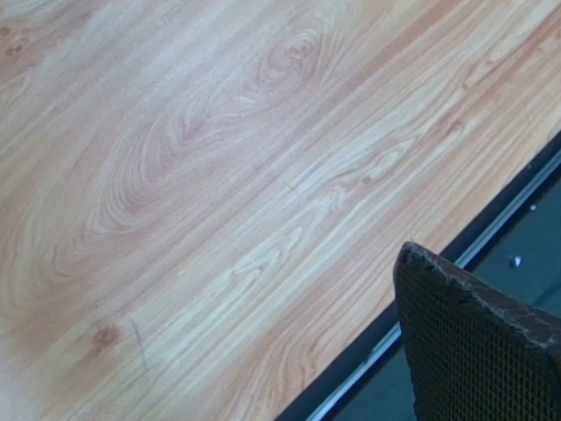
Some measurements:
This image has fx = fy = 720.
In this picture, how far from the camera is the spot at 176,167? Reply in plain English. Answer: It's 16.1 inches away.
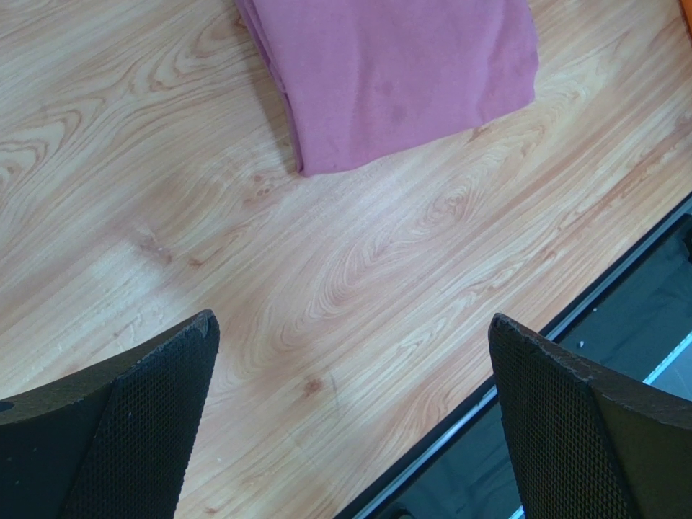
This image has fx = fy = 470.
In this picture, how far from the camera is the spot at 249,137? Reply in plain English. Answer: It's 13.8 inches away.
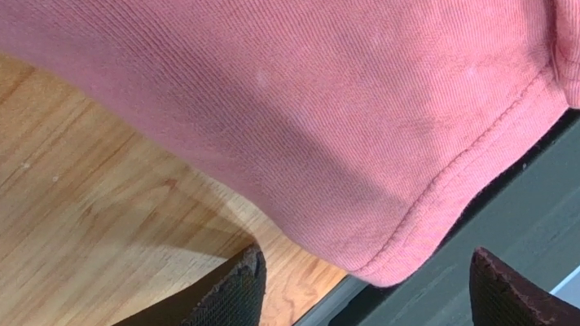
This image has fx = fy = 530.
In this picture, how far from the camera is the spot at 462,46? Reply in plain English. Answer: It's 5.2 inches away.
